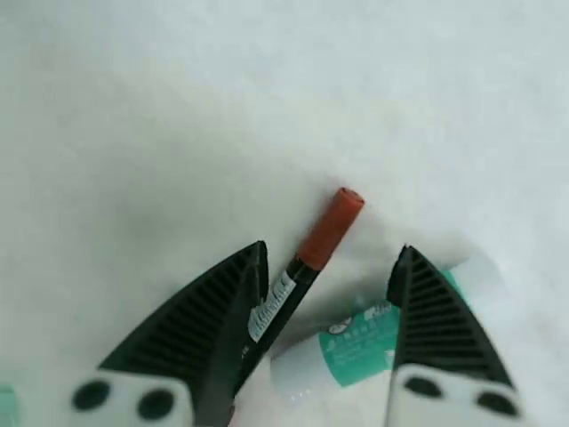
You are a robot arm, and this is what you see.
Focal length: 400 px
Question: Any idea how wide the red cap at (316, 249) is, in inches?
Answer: 0.4 inches.

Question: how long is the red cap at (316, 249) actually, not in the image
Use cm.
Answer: 3.2 centimetres.

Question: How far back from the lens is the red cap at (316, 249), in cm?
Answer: 14.4 centimetres.

